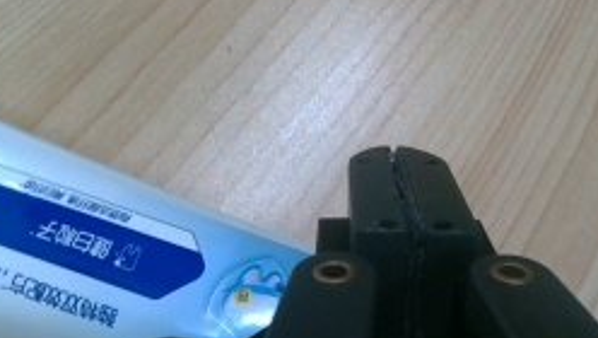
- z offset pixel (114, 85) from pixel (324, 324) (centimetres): 8.5
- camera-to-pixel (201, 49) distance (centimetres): 15.4
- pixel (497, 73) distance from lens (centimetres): 15.0
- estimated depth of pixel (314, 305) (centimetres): 6.8
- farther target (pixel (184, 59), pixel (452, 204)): pixel (184, 59)
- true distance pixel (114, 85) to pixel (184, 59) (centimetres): 2.0
